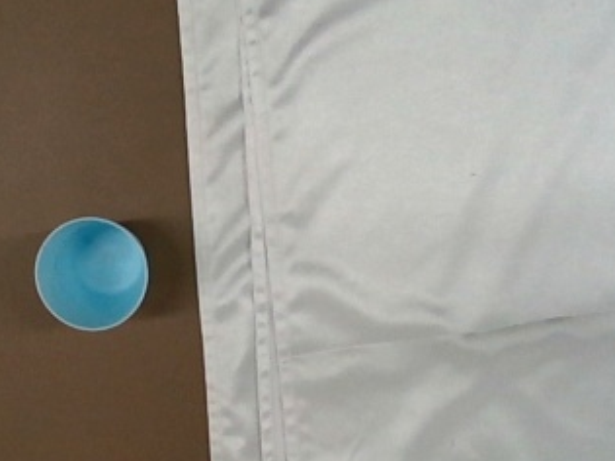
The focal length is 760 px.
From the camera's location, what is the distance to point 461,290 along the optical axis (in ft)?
1.988

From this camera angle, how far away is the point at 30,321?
57.2 cm

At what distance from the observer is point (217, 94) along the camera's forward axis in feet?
1.888

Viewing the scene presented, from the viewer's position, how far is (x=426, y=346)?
0.606 m

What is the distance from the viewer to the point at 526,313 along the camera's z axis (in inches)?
24.14

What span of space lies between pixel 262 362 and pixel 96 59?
0.865 feet

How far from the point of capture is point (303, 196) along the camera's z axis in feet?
1.927

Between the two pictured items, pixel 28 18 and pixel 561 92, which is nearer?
pixel 28 18

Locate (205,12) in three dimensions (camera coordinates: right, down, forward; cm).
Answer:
(-7.6, -16.0, 57.0)

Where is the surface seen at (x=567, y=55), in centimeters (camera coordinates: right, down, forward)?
(19.0, -12.8, 60.1)

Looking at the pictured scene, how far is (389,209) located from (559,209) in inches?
5.13

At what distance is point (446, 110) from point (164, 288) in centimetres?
25.2

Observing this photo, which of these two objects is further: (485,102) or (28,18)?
(485,102)

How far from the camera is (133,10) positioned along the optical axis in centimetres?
56.5

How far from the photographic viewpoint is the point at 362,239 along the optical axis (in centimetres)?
59.5

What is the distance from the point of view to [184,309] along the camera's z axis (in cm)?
58.5

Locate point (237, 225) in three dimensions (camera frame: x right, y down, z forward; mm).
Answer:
(-55, -3, 584)

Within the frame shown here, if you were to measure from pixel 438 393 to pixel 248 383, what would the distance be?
0.151 meters

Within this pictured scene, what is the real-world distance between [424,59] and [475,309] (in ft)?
0.638

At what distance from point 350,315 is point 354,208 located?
0.083 m

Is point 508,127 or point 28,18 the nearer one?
point 28,18
